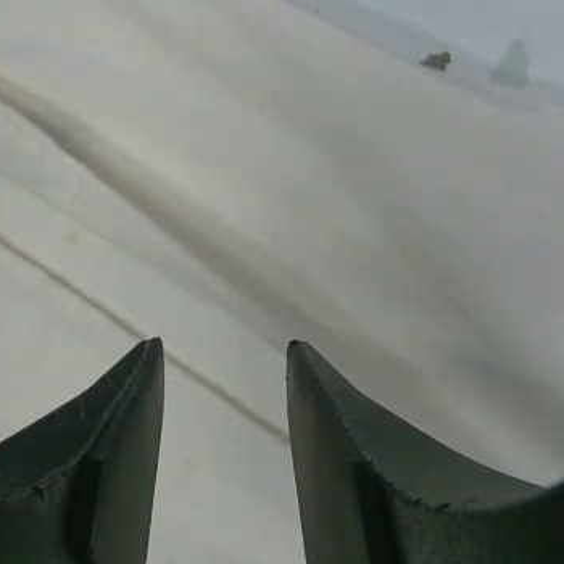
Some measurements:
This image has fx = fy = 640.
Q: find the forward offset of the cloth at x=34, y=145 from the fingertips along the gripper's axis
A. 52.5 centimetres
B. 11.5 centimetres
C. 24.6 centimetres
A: B. 11.5 centimetres
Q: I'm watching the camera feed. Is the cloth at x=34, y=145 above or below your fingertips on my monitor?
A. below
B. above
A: B. above
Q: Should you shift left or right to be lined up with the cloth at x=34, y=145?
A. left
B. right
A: A. left
